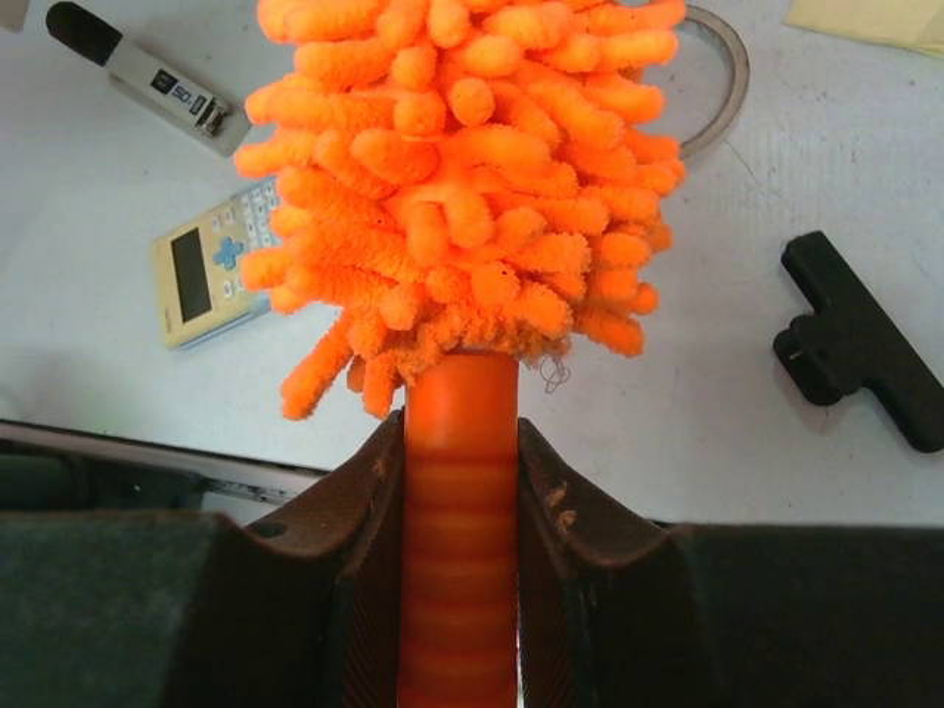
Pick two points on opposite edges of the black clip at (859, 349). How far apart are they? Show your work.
True size ≈ 4.4 cm
Edge pixels: (803, 394), (892, 324)
Size in the image = sqrt((892 - 803)^2 + (394 - 324)^2) = 113 px
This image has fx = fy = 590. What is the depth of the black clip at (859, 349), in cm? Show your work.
Distance = focal length * true size / size in the image = 590 * 4.4 / 113 = 23.0 cm
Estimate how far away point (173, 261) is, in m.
0.364
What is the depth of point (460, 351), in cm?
11.8
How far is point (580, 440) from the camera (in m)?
0.274
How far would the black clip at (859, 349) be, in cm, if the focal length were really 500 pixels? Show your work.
Distance = focal length * true size / size in the image = 500 * 4.4 / 113 = 19.5 cm
